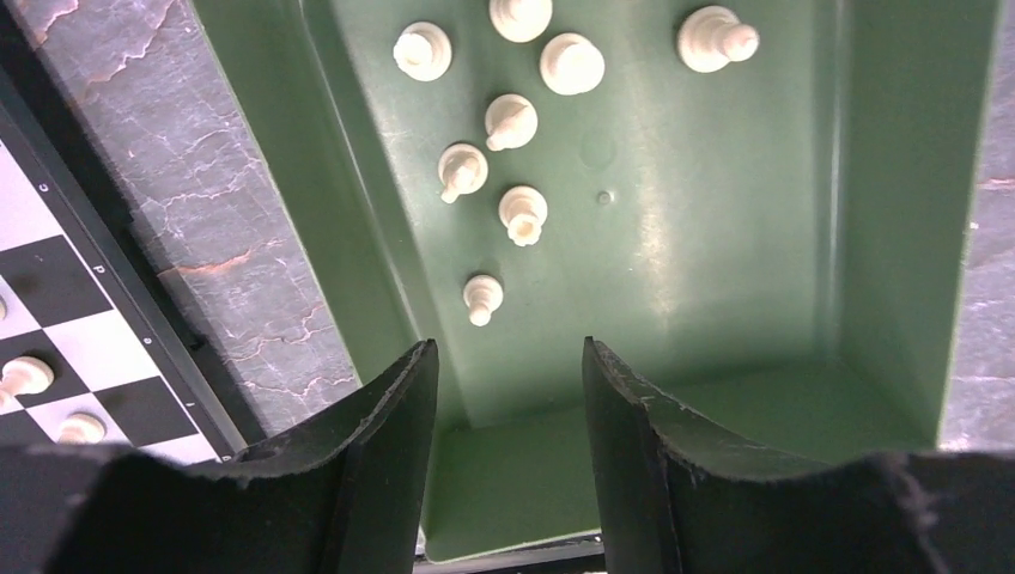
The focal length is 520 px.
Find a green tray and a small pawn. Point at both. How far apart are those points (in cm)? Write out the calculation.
Green tray: at (759, 272), depth ≈ 21.0 cm
Small pawn: at (30, 377), depth ≈ 20.4 cm
Difference in the image plane ≈ 29.5 cm
Depth difference = 21.0 - 20.4 = 0.6 cm
Distance = sqrt(difference in the image plane^2 + depth difference^2) = sqrt(29.5^2 + 0.6^2) = 29.5 cm
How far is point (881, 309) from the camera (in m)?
0.188
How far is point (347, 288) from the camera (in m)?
0.164
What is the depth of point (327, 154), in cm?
17.1
